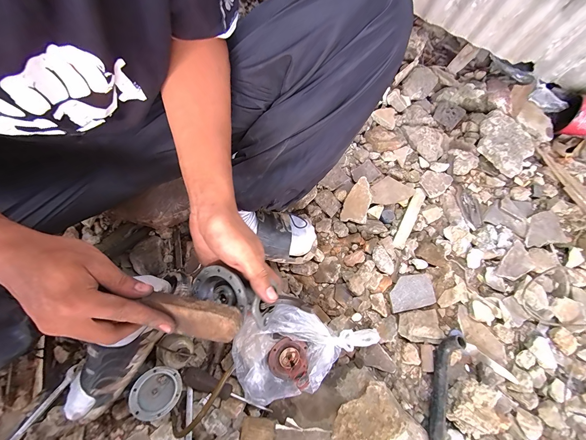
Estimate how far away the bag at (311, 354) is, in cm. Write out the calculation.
Edges: (234, 371), (378, 333)
True span parallel to the image plane ≈ 28.3 cm
Apparent span = √((378 − 234)² + (371 − 333)²) = 149 px
Focal length ≈ 260 px
Distance = focal length × true span ÷ apparent span = 260 × 28.3 ÷ 149 = 49.4 cm
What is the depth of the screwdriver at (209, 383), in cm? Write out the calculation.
Edges: (185, 368), (272, 412)
True span parallel to the image plane ≈ 17.4 cm
Apparent span = √((272 − 185)² + (412 − 368)²) = 97 px
Distance = focal length × true span ÷ apparent span = 260 × 17.4 ÷ 97 = 46.6 cm
